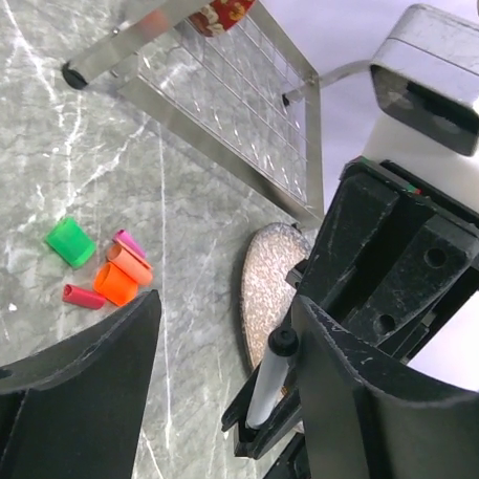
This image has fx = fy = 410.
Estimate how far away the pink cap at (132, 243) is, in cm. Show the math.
Real size ≈ 3.0 cm
Edges: (115, 233), (144, 251)
Apparent size = √((144 − 115)² + (251 − 233)²) = 34 px
Distance from the camera = focal length × real size / apparent size = 410 × 3.0 / 34 = 36.2 cm
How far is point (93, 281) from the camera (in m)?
0.324
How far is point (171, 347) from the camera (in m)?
0.377
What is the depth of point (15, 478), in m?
0.062
